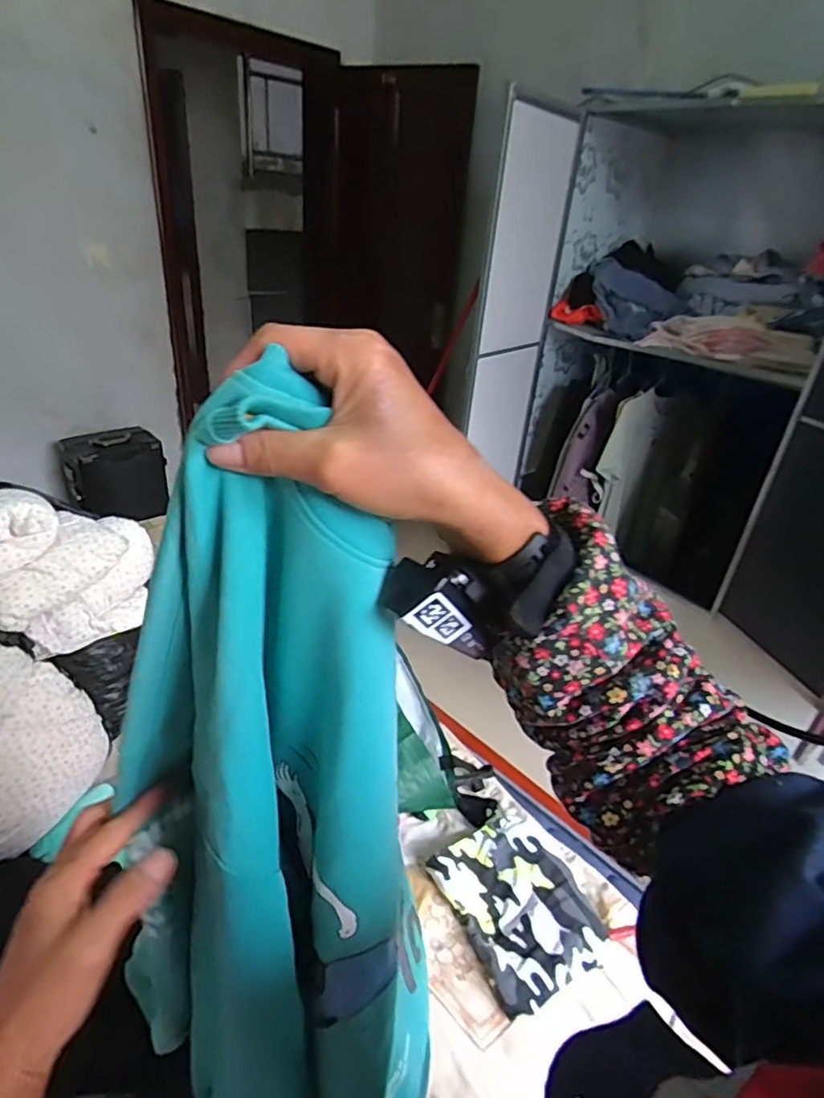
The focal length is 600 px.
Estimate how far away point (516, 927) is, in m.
0.873
